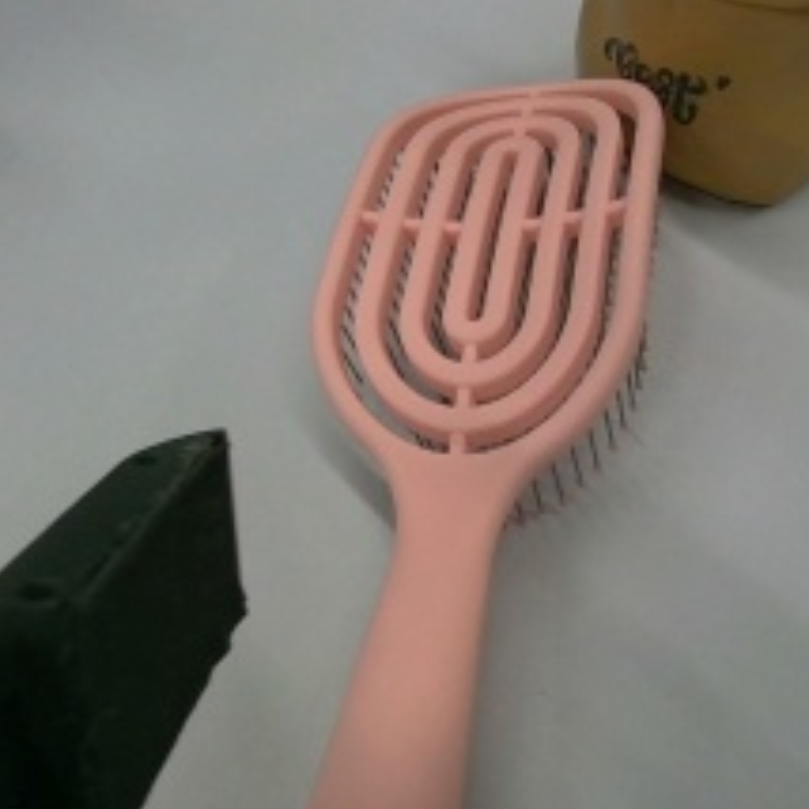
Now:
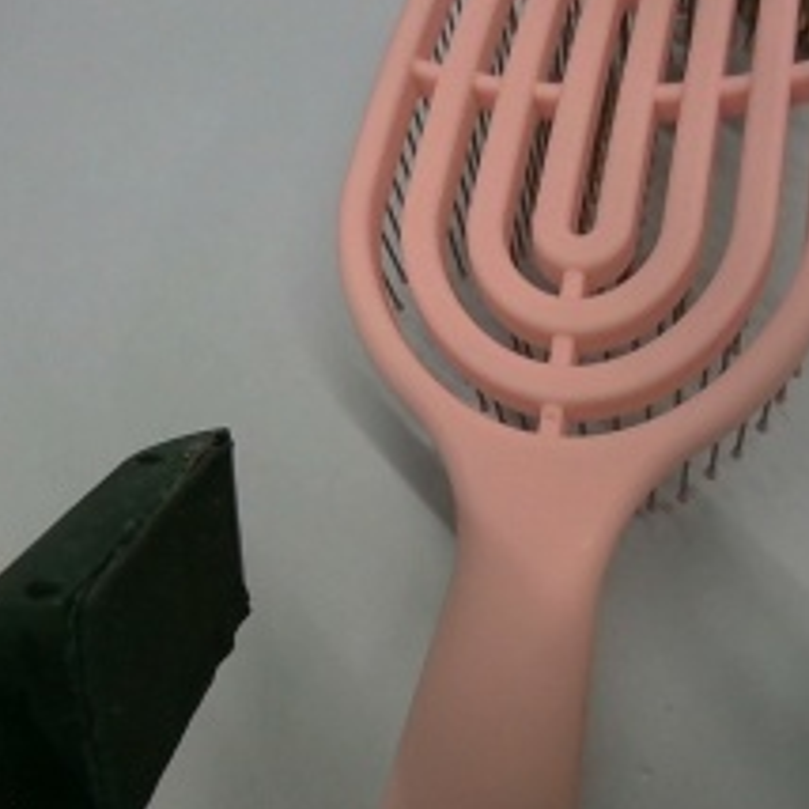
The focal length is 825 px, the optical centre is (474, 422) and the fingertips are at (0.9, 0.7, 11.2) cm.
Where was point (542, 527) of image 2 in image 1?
[449, 520]
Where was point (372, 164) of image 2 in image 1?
[334, 279]
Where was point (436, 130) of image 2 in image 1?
[378, 255]
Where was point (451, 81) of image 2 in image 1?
[387, 223]
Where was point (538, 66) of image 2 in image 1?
[447, 211]
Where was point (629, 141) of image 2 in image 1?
[506, 258]
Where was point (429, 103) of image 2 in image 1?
[373, 238]
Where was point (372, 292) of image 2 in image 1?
[335, 368]
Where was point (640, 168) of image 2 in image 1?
[513, 275]
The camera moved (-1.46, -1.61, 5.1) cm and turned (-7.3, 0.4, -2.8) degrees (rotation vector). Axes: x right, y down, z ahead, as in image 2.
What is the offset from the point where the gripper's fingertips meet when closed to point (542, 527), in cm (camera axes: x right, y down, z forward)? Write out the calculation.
In image 1: (449, 520)
Lens distortion: small
Without the rotation = (449, 520) rotated by (7.3, -0.4, 2.8) degrees = (441, 413)
Disparity in y = 413 - 527 = -114 px
Pixels from centre = 413 - 422 = -9 px
Depth = (focal length * move down - pixels from centre * move ahead) / disparity = (825 * (-1.61) - (-9) * 5.1) / (-114) = (-1328.25 - (-45.9)) / (-114) = -1282.35 / (-114) = 11.2 cm
Right of the camera = (x - centre x) * depth / focal length = (542 - 474) * 11.2 / 825 = 0.9 cm
Down from the camera = (y - centre y) * depth / focal length = (527 - 422) * 11.2 / 825 = 1.4 cm
Offset = (right, down, depth) - fingertips = (0.9, 1.4, 11.2) - (0.9, 0.7, 11.2) = (0.0, 0.7, 0.0) cm
Would the fingertips close on that exact spot? yes
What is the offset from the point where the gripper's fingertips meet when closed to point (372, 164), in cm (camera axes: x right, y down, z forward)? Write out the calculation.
In image 1: (334, 279)
Lens distortion: small
Without the rotation = (334, 279) rotated by (7.3, -0.4, 2.8) degrees = (334, 160)
Disparity in x = 334 - 372 = -38 px
Pixels from centre = 334 - 474 = -140 px
Depth = (focal length * move right - pixels from centre * move ahead) / disparity = (825 * (-1.46) - (-140) * 5.1) / (-38) = (-1204.5 - (-714)) / (-38) = -490.5 / (-38) = 12.9 cm
Right of the camera = (x - centre x) * depth / focal length = (372 - 474) * 12.9 / 825 = -1.6 cm
Down from the camera = (y - centre y) * depth / focal length = (164 - 422) * 12.9 / 825 = -4.0 cm
Offset = (right, down, depth) - fingertips = (-1.6, -4.0, 12.9) - (0.9, 0.7, 11.2) = (-2.5, -4.7, 1.7) cm
Would the fingertips close on that exact spot? no
